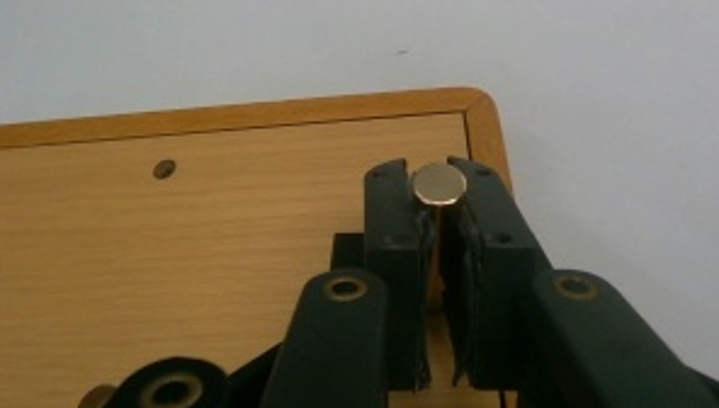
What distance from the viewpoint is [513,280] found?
74mm

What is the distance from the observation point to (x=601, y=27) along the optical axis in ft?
0.657

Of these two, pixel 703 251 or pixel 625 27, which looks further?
pixel 625 27

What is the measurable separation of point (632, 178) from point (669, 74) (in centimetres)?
5.5

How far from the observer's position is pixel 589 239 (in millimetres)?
150

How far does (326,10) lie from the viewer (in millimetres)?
212

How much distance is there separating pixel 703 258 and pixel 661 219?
1.5 centimetres

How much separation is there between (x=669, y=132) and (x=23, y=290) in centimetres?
18.6

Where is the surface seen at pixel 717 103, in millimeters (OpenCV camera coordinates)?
(126, -35, 177)

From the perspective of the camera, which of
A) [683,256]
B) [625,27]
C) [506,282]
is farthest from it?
[625,27]

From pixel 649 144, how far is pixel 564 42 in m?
0.054

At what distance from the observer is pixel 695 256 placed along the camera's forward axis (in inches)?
5.72

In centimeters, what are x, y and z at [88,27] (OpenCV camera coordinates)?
(-11.0, -7.2, 21.4)

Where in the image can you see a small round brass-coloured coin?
[436,183]

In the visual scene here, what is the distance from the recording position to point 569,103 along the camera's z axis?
18.0 cm

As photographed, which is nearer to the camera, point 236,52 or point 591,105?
point 591,105

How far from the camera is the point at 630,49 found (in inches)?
7.60

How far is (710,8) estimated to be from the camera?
204 mm
